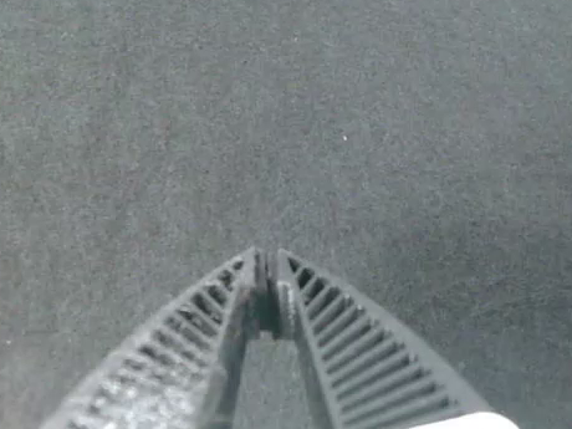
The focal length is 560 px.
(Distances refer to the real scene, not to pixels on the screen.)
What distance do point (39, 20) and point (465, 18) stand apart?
0.176m

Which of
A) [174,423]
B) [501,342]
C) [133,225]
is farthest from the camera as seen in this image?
[133,225]

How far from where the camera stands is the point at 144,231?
0.659 feet

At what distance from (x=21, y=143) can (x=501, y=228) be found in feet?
0.585

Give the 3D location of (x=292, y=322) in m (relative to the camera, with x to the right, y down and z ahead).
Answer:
(0.001, 0.023, 0.119)

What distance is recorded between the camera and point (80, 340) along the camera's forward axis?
0.190 meters

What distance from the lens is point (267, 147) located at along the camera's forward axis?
8.18 inches

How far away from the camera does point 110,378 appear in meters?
0.093

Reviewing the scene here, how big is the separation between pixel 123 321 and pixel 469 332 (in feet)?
0.366

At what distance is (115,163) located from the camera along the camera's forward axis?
212mm

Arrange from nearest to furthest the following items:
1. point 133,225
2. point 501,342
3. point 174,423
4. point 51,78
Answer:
point 174,423, point 501,342, point 133,225, point 51,78

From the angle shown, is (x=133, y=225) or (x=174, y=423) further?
(x=133, y=225)

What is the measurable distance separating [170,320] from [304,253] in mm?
89

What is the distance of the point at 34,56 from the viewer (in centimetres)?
23.3

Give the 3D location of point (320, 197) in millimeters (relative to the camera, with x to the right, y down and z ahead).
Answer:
(12, -6, 199)

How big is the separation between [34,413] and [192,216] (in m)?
0.078

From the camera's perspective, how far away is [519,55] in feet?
0.689

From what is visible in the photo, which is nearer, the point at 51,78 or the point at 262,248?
the point at 262,248

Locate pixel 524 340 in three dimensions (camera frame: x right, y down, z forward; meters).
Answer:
(0.074, 0.039, 0.175)

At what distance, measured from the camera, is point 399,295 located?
18.3 centimetres

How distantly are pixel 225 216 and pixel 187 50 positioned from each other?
75mm

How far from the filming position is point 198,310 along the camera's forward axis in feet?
0.359

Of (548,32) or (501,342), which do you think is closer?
(501,342)
